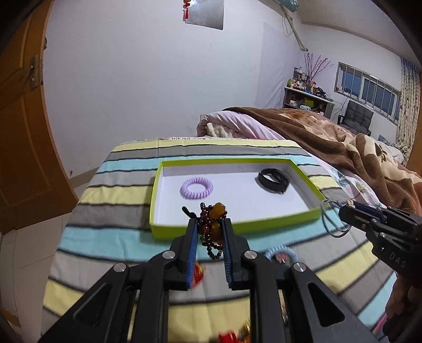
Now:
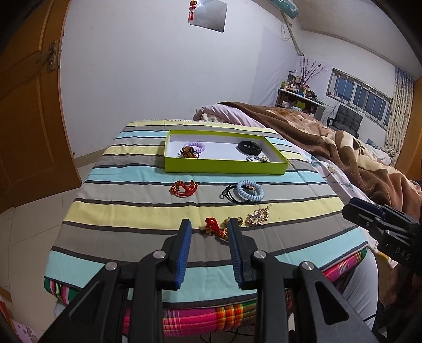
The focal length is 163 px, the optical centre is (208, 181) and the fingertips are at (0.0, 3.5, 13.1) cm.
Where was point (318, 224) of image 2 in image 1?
[360, 288]
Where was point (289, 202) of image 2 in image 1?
[329, 266]
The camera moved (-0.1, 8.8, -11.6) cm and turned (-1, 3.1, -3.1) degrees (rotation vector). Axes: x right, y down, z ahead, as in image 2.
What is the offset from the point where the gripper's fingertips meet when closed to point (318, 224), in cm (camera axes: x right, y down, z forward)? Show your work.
Same point in image 1: (360, 288)
Lens distortion: too large to triangulate
Depth: about 24.5 cm
Right of the camera: about 20.6 cm
Down from the camera: about 8.1 cm
Offset = (right, down, depth) - fingertips = (20.6, 8.1, 24.5) - (0.0, 3.5, 13.1) = (20.6, 4.6, 11.4) cm
If I closed now, would that point be between the fingertips? no
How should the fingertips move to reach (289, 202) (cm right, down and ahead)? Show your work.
Same point in image 1: (329, 266)
Lens distortion: too large to triangulate
Depth: about 28.8 cm
Right of the camera: about 16.0 cm
Down from the camera: about 4.1 cm
Offset = (right, down, depth) - fingertips = (16.0, 4.1, 28.8) - (0.0, 3.5, 13.1) = (16.0, 0.6, 15.7) cm
If I closed now, would that point be between the fingertips? no
